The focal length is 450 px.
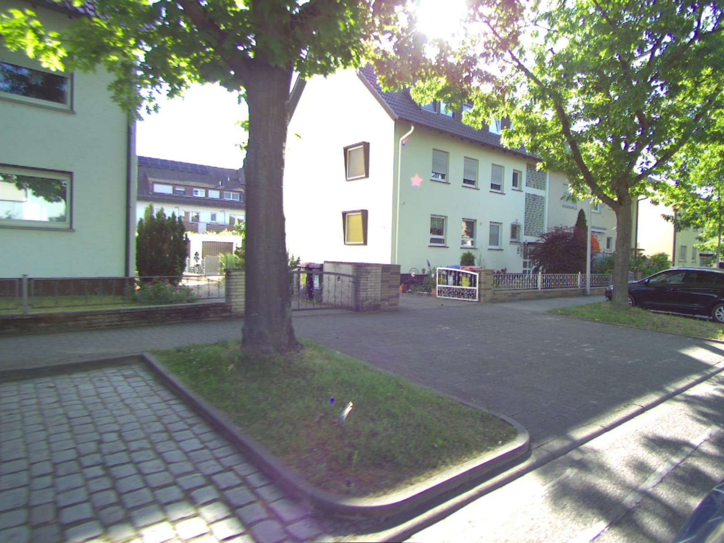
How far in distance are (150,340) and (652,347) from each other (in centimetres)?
846

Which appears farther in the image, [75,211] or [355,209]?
[355,209]

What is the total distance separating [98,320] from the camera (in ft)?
24.1

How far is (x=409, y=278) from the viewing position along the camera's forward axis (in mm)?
18731

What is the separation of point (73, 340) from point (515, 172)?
70.8ft

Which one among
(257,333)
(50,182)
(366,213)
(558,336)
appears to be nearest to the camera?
(257,333)

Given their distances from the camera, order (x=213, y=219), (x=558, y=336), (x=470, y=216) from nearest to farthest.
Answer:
1. (x=558, y=336)
2. (x=470, y=216)
3. (x=213, y=219)

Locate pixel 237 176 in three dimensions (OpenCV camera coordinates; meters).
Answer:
(-16.35, -12.07, 59.19)

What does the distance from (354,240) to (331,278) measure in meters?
8.17

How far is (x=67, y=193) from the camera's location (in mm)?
11252

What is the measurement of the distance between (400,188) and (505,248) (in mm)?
7802

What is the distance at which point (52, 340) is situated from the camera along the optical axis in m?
6.28

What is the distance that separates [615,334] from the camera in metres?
9.23

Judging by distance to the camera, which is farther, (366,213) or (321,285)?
(366,213)

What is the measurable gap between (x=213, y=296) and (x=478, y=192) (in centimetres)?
1575

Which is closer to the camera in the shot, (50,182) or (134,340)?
(134,340)

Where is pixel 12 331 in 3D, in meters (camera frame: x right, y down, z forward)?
(-5.11, 0.84, 6.66)

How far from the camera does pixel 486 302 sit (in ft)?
44.7

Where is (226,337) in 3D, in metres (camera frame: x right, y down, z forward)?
(-1.96, 0.92, 6.54)

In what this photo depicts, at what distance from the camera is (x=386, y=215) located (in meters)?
18.2

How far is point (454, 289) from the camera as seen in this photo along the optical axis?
14969 millimetres

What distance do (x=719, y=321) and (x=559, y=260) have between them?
7883 millimetres

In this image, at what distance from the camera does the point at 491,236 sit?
889 inches
